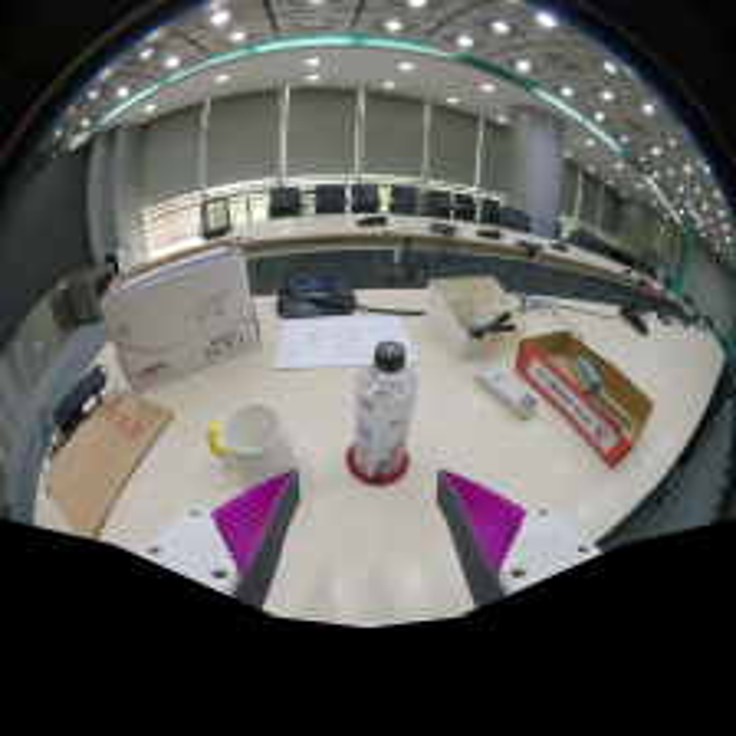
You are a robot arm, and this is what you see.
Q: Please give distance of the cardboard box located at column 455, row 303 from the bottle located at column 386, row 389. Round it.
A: Somewhere around 45 cm.
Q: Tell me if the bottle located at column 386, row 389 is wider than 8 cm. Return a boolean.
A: False
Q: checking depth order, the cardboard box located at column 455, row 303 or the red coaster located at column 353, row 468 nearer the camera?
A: Going with the red coaster.
